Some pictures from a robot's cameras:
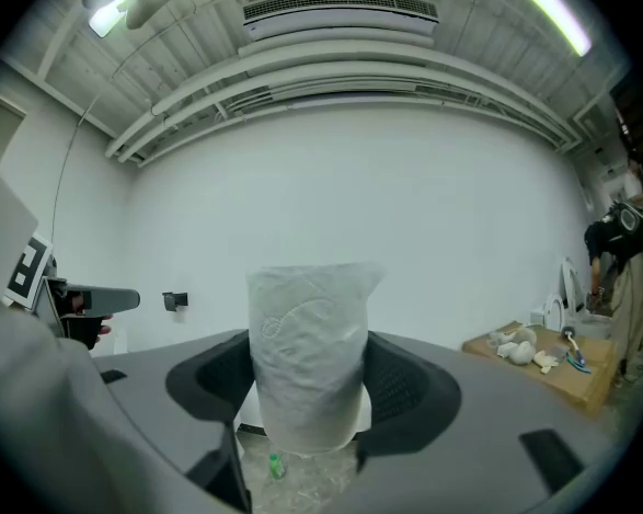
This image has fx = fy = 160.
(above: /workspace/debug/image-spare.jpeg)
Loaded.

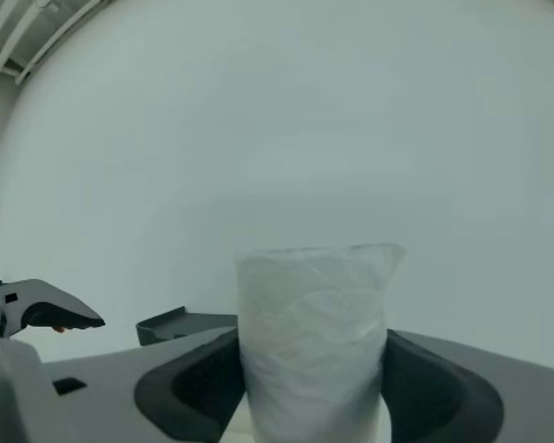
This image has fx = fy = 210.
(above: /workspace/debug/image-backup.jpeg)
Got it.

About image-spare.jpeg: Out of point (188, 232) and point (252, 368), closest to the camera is point (252, 368).
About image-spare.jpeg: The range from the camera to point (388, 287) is 936 mm.
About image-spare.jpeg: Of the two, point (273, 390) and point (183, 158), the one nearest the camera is point (273, 390).
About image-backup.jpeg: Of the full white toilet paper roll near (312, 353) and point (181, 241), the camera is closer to the full white toilet paper roll near (312, 353).
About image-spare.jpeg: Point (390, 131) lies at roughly 1017 mm from the camera.
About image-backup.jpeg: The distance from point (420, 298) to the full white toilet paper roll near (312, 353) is 227 mm.
